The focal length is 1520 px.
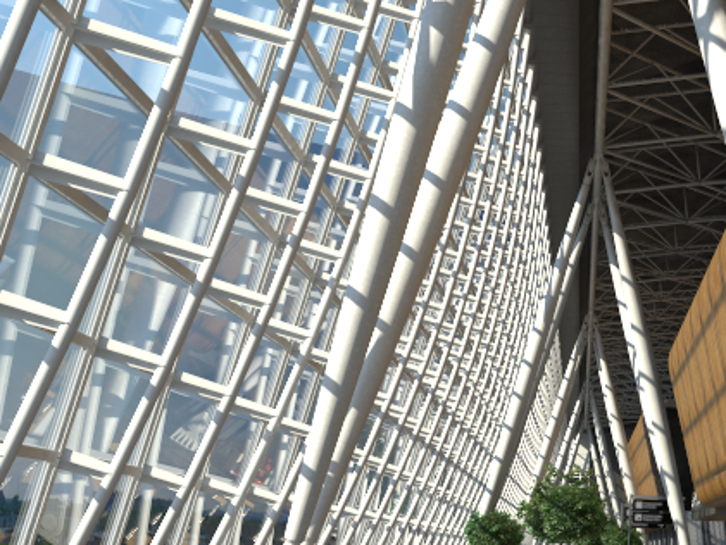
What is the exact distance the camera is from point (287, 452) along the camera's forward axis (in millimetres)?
24999

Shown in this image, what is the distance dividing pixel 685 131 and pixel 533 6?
72.0ft

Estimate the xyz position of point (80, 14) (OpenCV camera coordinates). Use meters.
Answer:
(-2.18, -1.98, 12.57)

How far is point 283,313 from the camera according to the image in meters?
22.1

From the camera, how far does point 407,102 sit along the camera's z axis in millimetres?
18587

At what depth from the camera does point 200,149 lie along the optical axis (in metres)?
16.6

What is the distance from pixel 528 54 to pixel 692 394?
10712 mm

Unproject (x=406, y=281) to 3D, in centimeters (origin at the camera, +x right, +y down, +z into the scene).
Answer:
(60, 14, 2112)

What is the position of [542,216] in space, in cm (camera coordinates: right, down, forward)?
(622, -194, 5291)

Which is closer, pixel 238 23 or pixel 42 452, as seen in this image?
pixel 42 452

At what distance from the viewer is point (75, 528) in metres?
15.9

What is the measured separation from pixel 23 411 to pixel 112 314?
3.41 metres

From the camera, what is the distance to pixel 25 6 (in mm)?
9620

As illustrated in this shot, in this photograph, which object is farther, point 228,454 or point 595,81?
point 595,81

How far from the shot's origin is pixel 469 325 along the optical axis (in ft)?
119

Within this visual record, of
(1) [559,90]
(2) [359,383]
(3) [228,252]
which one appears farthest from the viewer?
(1) [559,90]

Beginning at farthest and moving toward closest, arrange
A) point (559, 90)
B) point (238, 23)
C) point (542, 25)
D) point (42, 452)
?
point (559, 90) → point (542, 25) → point (238, 23) → point (42, 452)

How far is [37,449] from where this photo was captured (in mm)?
14109

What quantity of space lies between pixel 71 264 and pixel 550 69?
28.0 meters

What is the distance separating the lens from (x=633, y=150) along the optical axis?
56.8 metres

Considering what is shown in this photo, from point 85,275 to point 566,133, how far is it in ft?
116

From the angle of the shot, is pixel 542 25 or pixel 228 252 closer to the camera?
pixel 228 252

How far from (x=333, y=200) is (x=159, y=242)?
8.16m
